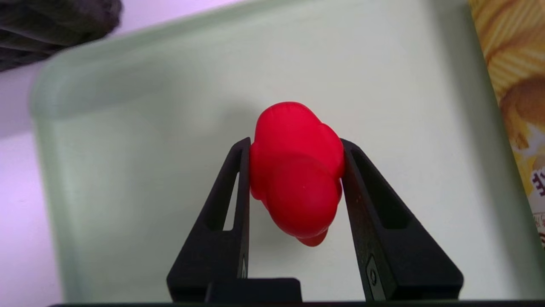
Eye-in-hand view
What's the camera's distance to the green tray seen at [128, 171] in cm? A rough figure will do. Leave out the unit.
19
Please verify whether the lens is less than 21cm from the red duck toy seen at [296, 171]. True or false?
True.
what depth is the spot at [58, 259] at
Report lengths in cm. A rough figure will do. Leave out the unit.
18
depth check: the spot at [108, 242] beyond the spot at [331, 207]? True or false?
True.
The spot at [200, 260] or the spot at [127, 144]: which one is nearer the camera?
spot at [200, 260]
